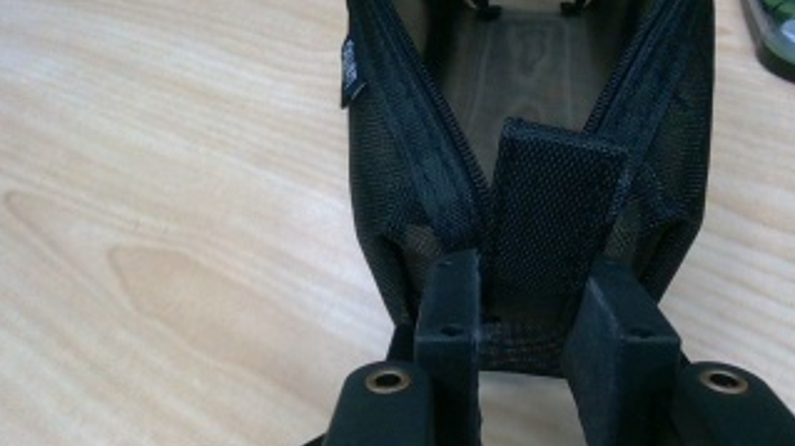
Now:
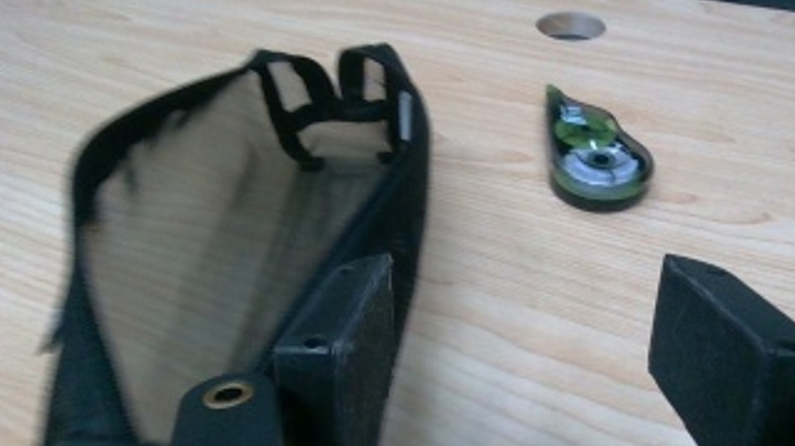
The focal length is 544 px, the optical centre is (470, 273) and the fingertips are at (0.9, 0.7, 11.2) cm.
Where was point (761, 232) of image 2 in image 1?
out of view
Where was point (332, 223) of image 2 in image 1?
[534, 74]
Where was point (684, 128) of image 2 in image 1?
out of view
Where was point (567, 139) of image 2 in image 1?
[782, 7]
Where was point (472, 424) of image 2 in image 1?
[712, 295]
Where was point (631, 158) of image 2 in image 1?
out of view
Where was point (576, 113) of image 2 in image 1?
out of view
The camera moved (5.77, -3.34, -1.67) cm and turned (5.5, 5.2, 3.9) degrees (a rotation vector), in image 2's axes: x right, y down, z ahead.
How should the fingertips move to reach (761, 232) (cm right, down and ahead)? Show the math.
Match in image 1: out of view, so can't triangulate
Estimated depth ≈ 24.4 cm
Right of the camera ≈ 13.2 cm
Down from the camera ≈ -1.8 cm
From the fingertips = (right, down, depth) - fingertips = (13.2, -1.8, 24.4) - (0.9, 0.7, 11.2) = (12.3, -2.5, 13.2) cm
Between the fingers? no
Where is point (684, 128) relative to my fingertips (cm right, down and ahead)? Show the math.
Match in image 1: out of view, so can't triangulate
Estimated depth ≈ 30.0 cm
Right of the camera = (x - centre x) · depth / focal length = (684 - 470) · 30.0 / 544 = 11.8 cm
Down from the camera = (y - centre y) · depth / focal length = (128 - 273) · 30.0 / 544 = -8.0 cm
From the fingertips = (right, down, depth) - fingertips = (11.8, -8.0, 30.0) - (0.9, 0.7, 11.2) = (10.9, -8.7, 18.8) cm
Between the fingers? no
